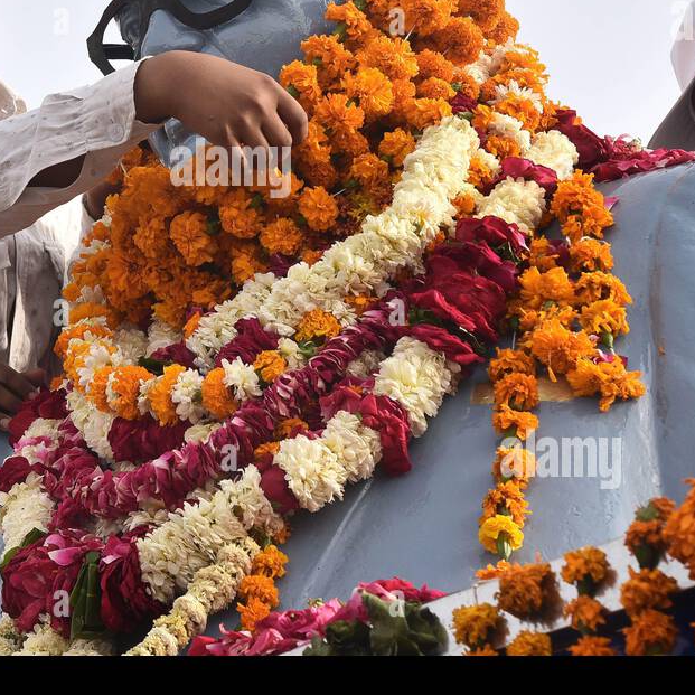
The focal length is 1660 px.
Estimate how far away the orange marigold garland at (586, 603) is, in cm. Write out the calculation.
Edges: (590, 547), (590, 655)
Real size ≈ 17.1 cm
Apparent size = 655 − 547 = 108 px
Distance from the camera = focal length × real size / apparent size = 1660 × 17.1 / 108 = 262.8 cm
